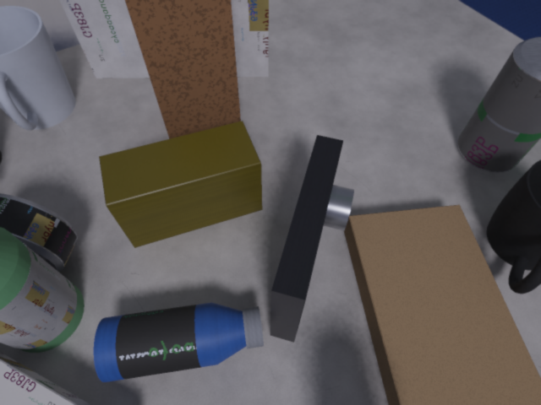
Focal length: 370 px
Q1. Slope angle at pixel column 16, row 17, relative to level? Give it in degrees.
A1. 87 deg

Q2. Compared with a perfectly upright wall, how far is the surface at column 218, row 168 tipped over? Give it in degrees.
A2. 89 deg

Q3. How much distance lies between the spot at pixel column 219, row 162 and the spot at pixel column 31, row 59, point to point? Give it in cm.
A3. 22.9 centimeters

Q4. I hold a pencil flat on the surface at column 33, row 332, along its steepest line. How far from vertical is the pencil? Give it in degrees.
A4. 0 deg

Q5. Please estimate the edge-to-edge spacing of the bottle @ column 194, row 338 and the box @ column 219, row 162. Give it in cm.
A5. 7.1 centimeters

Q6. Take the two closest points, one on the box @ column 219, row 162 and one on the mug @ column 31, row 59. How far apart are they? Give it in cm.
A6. 12.5 centimeters

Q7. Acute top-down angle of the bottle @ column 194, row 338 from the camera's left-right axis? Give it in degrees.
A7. 8 deg

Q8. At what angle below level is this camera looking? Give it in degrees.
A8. 57 deg

